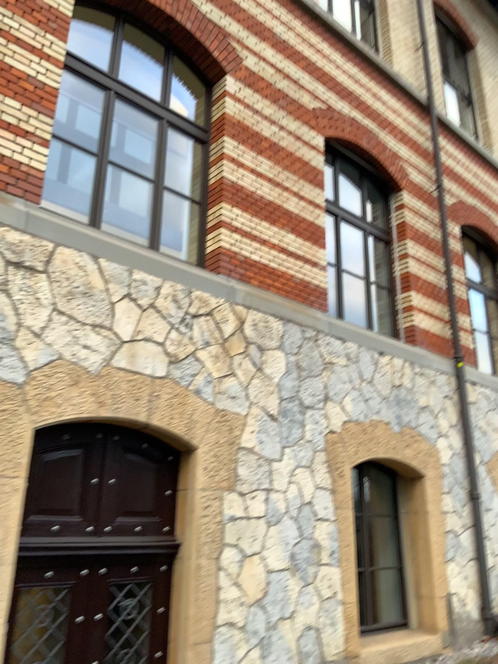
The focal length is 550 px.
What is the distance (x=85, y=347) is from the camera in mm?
3975

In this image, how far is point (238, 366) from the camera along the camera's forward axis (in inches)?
194

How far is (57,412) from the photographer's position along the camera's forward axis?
3.71 m

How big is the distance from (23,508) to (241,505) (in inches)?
67.8

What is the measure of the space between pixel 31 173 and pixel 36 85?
76 centimetres

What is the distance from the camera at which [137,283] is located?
440cm

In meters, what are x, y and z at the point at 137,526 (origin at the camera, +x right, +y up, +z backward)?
(-0.84, -1.53, -4.20)

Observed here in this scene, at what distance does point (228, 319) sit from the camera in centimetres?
496

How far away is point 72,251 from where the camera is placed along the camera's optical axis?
160 inches

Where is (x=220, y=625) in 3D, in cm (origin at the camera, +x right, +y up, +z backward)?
(-21, -225, -414)

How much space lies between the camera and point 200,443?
175 inches

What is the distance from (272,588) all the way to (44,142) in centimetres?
403

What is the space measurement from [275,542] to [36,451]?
215 centimetres

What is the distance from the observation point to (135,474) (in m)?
4.29

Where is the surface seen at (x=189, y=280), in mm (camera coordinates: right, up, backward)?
(-511, 391, -4805)

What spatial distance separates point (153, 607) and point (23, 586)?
3.37ft

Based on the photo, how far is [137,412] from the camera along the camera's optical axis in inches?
162
